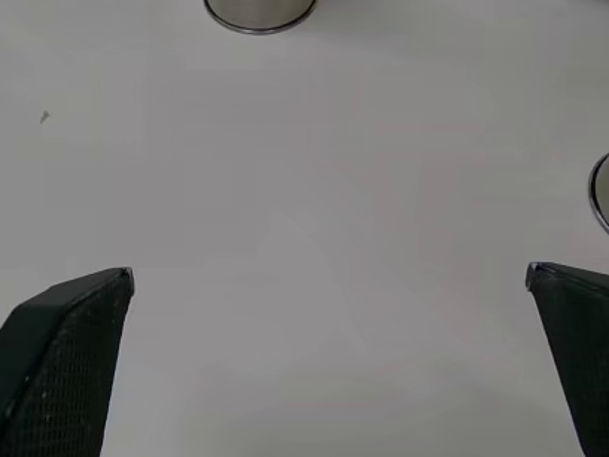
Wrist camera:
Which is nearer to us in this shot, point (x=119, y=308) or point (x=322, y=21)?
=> point (x=119, y=308)
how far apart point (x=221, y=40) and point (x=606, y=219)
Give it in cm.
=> 19.2
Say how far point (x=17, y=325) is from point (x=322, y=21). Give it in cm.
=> 25.8
